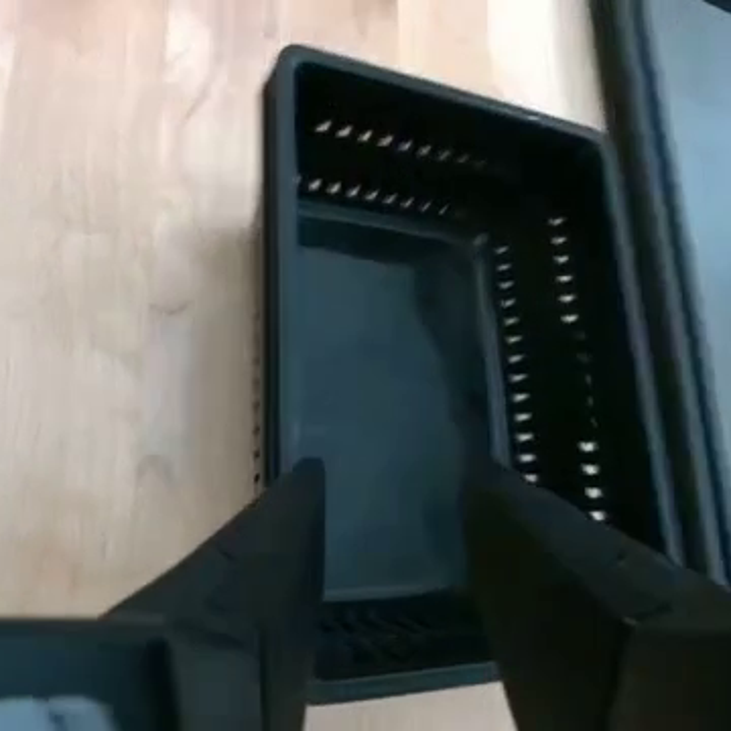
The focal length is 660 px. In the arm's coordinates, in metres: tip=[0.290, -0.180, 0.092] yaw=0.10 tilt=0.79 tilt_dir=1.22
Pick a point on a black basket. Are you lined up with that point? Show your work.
Black basket: at (453, 327)
Where the gripper would land if lowered vertically: (232, 532)
Gap right in the picture ≈ 0.077 m
Gap up in the picture ≈ 0.075 m
Picture right, in the arm's axes = (cos(yaw), sin(yaw)) = (cos(0.10), sin(0.10)) = (0.995, 0.100)
Picture up, in the arm's axes = (-sin(yaw), cos(yaw)) = (-0.100, 0.995)
Move = gap right * picture right + gap up * picture up = 0.077 * (0.995, 0.100) + 0.075 * (-0.100, 0.995) = (0.069, 0.082) m
Goal = tip + move = (0.290, -0.180) + (0.069, 0.082) = (0.359, -0.098) m
Length of the move = sqrt(0.069^2 + 0.082^2) = 0.107 m
Lined up (within 0.02 m)? 0.107 >= 0.02, so no
